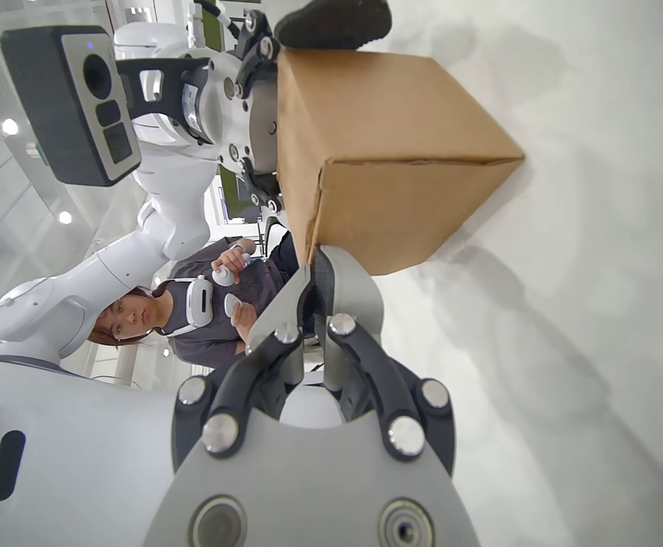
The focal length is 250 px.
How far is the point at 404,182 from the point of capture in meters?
0.09

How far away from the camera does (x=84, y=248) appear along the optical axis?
443.2cm

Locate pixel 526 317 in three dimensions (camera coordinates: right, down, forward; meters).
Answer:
(0.083, 0.023, 0.095)

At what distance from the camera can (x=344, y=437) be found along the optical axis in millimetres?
58

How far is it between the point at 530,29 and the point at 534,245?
0.250 feet

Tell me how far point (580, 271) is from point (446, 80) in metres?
0.10

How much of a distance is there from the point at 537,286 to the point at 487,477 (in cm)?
11.5

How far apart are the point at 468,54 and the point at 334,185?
9.1 cm

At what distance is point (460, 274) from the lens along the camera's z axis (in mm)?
128

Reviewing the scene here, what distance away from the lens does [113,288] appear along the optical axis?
1.423 feet

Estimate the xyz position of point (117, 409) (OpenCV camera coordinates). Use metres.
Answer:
(-0.278, 0.202, 0.314)

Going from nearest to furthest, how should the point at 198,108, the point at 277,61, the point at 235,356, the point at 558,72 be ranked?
the point at 558,72 < the point at 277,61 < the point at 198,108 < the point at 235,356

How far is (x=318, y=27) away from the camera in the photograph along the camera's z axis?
101mm

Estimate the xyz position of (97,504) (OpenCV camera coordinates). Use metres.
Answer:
(-0.256, 0.278, 0.240)

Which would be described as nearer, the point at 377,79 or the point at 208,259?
the point at 377,79

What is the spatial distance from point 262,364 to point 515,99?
130 millimetres

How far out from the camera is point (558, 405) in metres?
0.09

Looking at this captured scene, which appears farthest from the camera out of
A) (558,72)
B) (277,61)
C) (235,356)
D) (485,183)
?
(235,356)

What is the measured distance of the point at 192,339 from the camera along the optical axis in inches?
32.16

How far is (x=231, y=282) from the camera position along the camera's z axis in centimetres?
79.4

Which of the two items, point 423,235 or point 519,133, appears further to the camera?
point 423,235

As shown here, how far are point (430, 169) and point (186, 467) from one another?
0.11 m

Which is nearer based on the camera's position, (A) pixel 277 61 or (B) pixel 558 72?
(B) pixel 558 72
